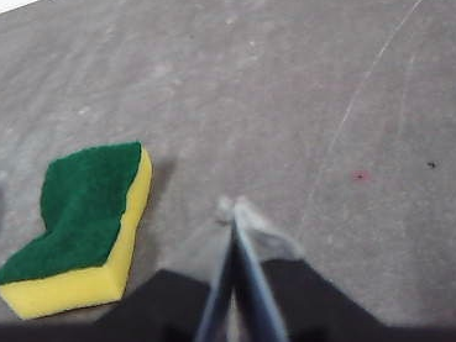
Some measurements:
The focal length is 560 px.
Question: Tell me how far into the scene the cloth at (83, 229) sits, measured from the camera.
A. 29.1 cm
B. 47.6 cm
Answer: A

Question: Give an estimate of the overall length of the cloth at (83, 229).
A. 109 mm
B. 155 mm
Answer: A

